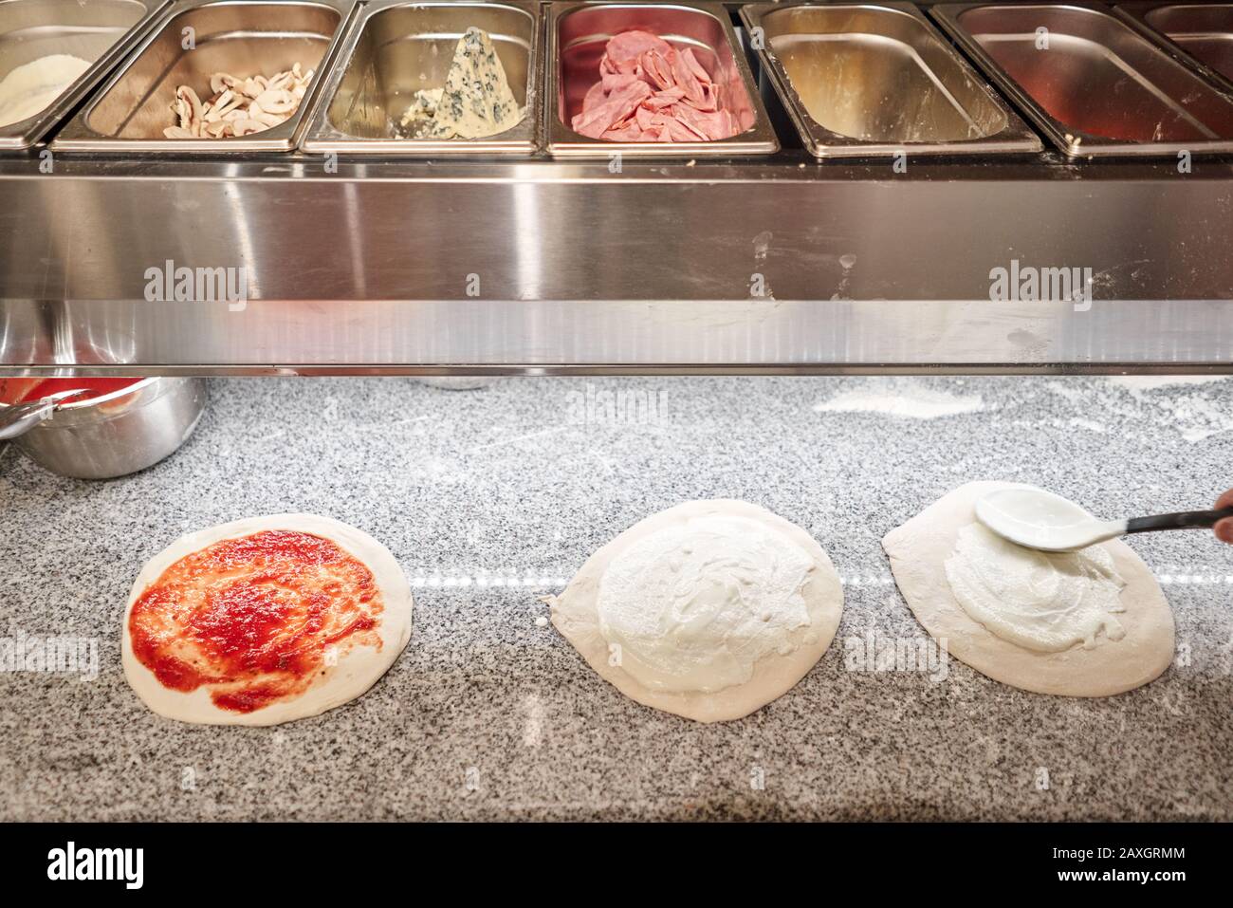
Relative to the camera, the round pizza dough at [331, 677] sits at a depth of 842 mm.
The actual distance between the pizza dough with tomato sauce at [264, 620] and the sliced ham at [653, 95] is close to 559 mm.
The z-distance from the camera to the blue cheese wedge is 966 mm.
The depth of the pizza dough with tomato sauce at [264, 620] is 886 mm.
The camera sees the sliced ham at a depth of 971 mm.
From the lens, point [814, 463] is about 1034 mm away.
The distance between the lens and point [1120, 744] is 812 mm.
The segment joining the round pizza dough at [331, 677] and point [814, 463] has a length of 478 mm.
